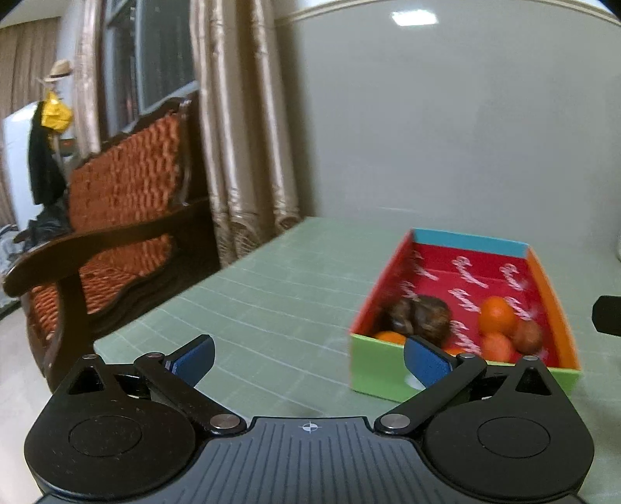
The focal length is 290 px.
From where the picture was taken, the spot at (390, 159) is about 23.5 inches away.
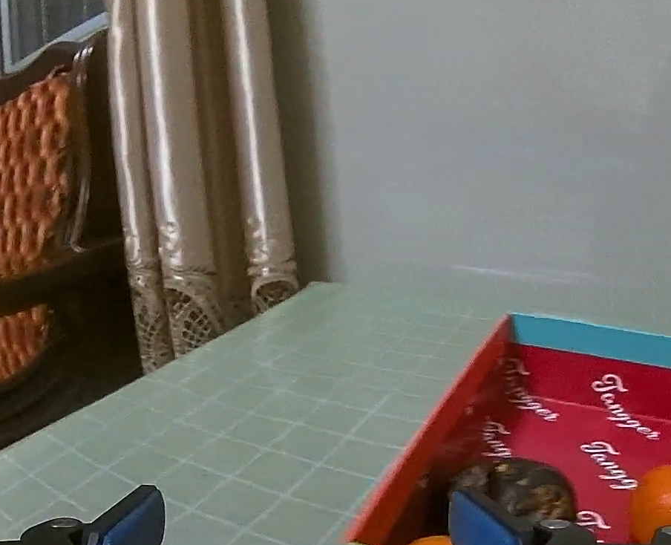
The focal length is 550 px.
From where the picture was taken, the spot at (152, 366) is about 27.2 inches away.
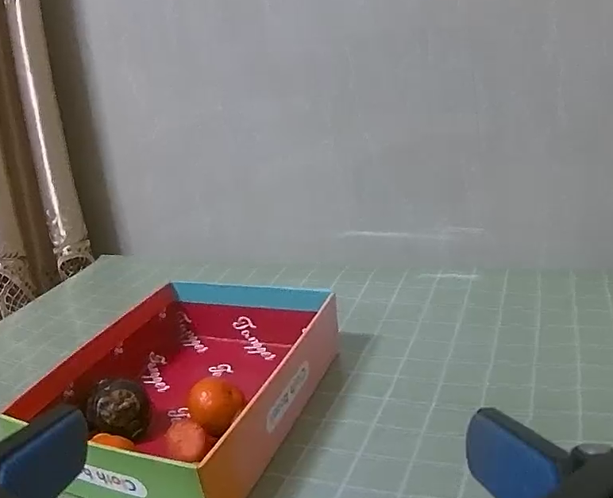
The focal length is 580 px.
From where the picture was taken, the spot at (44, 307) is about 27.2 inches away.
